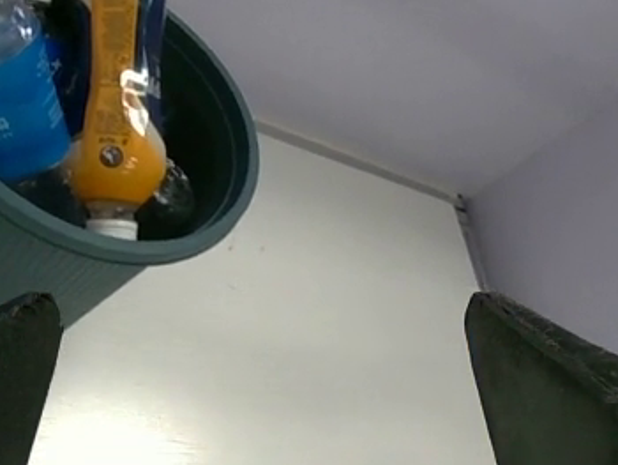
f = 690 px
Question: Between the spot at pixel (122, 243) and the spot at pixel (532, 145), which is further from where the shot was taken?
Answer: spot at pixel (532, 145)

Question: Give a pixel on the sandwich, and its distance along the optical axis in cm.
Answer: Not visible

Question: Give the pixel coordinates of an orange bottle.
Answer: (115, 43)

